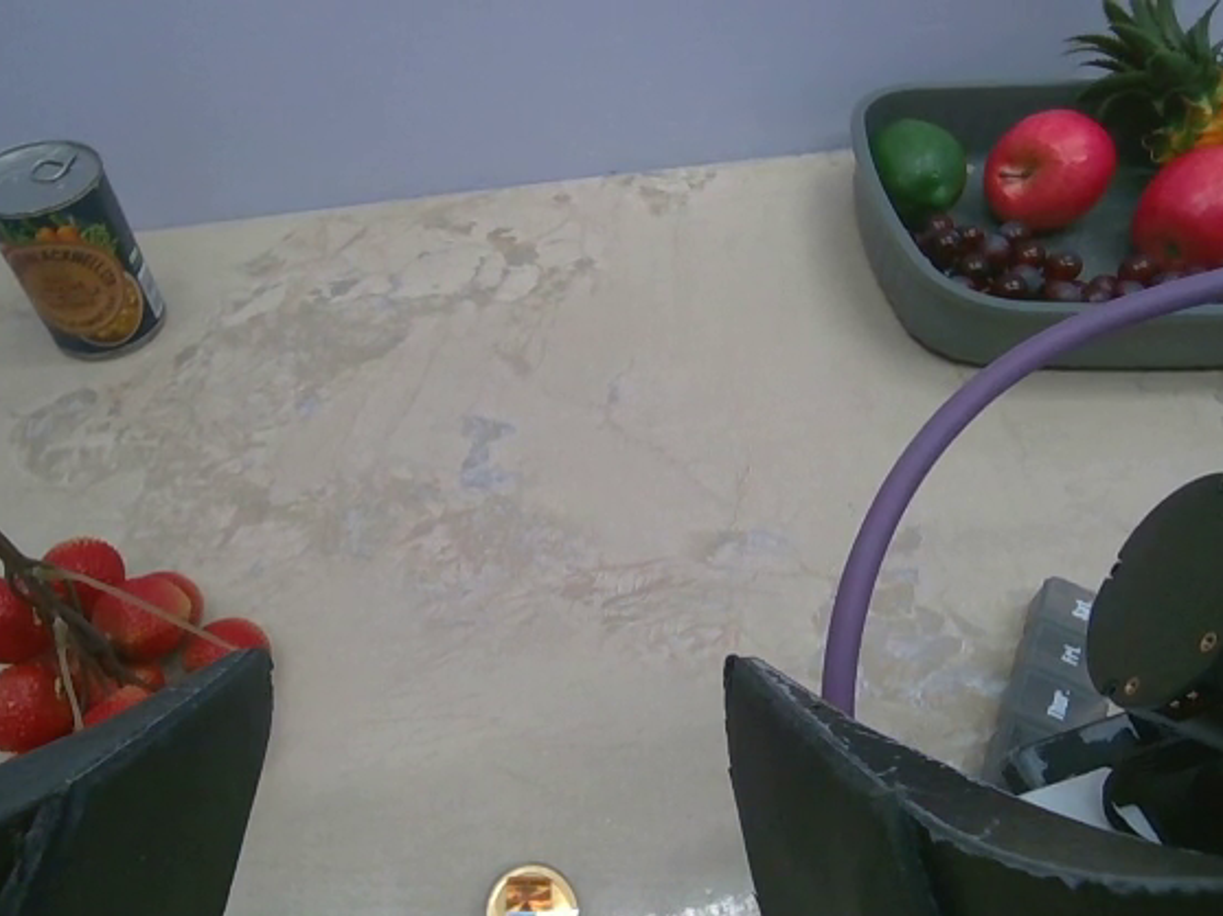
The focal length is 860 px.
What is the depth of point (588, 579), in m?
0.45
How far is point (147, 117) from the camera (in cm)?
57.1
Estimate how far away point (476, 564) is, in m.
0.45
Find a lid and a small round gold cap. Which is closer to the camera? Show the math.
Lid: pixel (38, 176), depth ≈ 48.2 cm
Small round gold cap: pixel (531, 914), depth ≈ 34.2 cm
Depths: 34.2 < 48.2
Answer: small round gold cap
